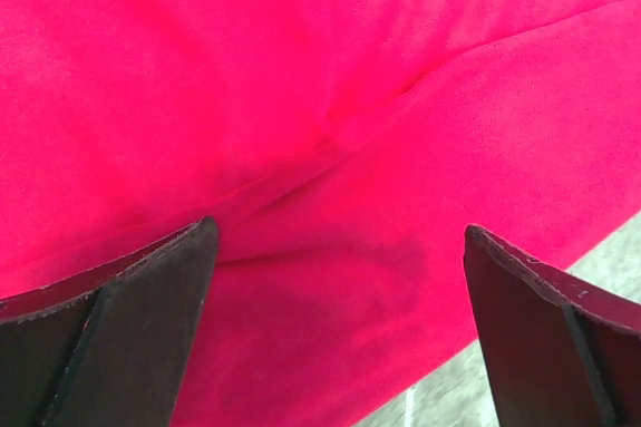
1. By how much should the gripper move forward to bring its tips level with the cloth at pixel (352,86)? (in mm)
That'd be 65 millimetres.
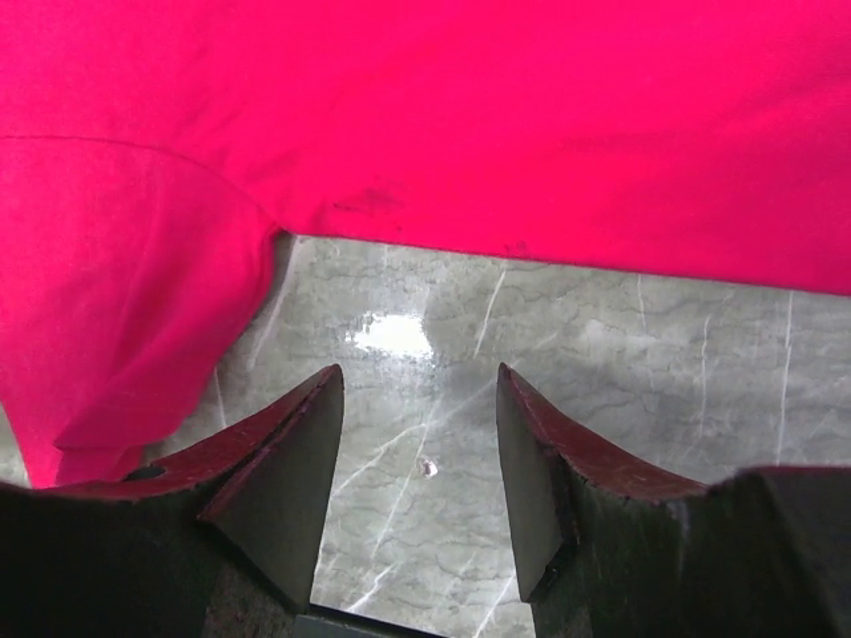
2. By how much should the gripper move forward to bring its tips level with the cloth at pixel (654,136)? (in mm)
That'd be 58 millimetres.
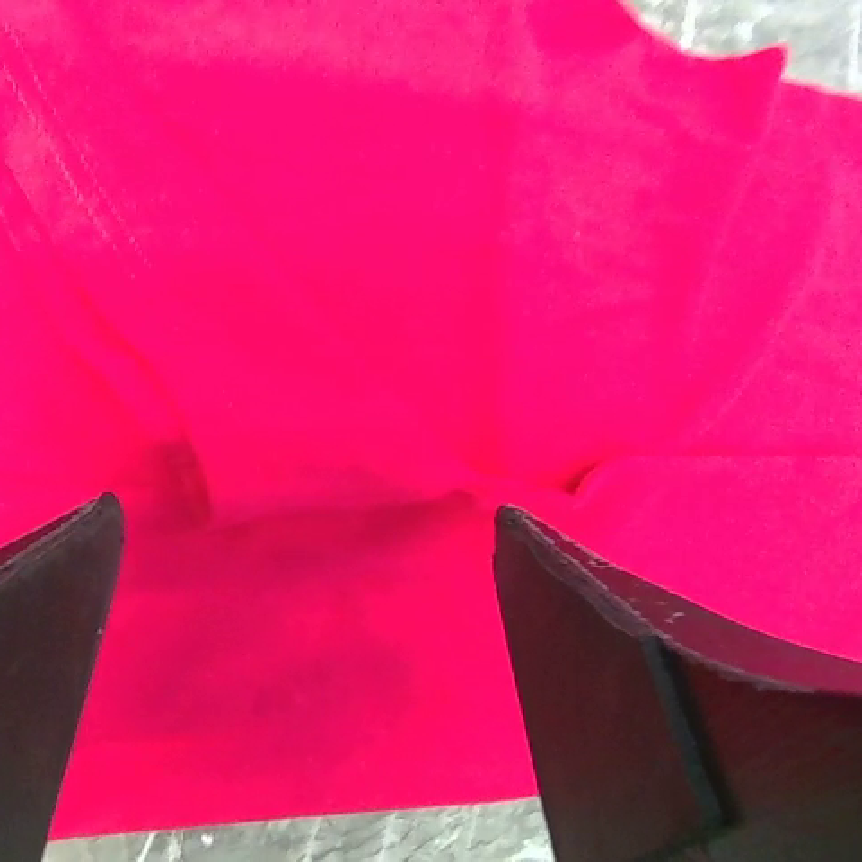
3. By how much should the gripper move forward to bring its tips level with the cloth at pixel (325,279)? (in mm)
That'd be 111 millimetres.
